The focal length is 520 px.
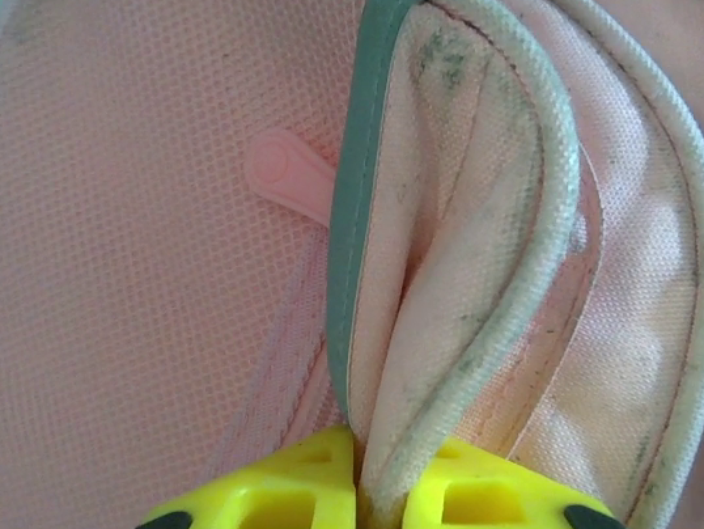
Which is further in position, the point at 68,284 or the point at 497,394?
the point at 68,284

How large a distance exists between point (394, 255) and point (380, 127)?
0.020m

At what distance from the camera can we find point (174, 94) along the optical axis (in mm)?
105

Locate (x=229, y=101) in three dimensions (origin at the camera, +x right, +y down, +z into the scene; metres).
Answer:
(-0.024, -0.032, 0.103)

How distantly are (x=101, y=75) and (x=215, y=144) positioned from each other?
0.031 metres

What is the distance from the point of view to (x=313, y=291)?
10.2 cm

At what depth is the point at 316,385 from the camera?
0.100 m

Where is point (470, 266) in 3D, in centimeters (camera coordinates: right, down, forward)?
(1.6, 0.0, 7.1)

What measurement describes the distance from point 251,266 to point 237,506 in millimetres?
48

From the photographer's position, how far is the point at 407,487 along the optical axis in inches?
2.74

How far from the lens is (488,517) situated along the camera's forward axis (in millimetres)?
72

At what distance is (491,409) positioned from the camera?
9.1 centimetres

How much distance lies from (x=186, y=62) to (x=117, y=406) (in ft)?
0.242

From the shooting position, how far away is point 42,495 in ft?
0.387

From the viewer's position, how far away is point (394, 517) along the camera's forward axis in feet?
0.227

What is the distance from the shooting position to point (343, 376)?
82 millimetres

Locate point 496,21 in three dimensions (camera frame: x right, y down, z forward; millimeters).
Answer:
(21, -35, 73)

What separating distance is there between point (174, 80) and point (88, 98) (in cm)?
2.3

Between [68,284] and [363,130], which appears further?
[68,284]

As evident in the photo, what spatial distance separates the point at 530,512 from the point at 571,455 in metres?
0.032

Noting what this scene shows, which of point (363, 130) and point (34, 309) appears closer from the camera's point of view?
point (363, 130)
